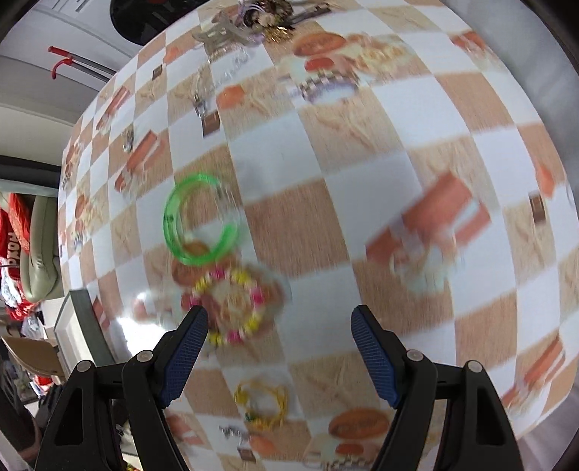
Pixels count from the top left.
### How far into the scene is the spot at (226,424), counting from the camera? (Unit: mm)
177 mm.

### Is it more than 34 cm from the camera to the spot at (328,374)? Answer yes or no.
No.

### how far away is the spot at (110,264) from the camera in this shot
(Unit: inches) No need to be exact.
9 in.

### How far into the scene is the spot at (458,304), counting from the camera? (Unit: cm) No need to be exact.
13 cm.

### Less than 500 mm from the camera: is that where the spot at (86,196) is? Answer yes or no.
Yes.

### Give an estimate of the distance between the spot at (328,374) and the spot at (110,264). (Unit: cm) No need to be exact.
29 cm.

